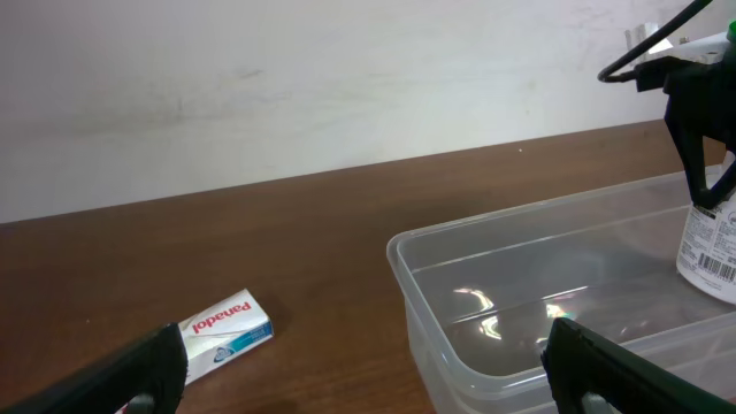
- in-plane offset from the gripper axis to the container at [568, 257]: Right 16.8 cm; down 10.2 cm
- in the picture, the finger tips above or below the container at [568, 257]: Below
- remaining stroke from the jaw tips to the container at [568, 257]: 19.2 cm
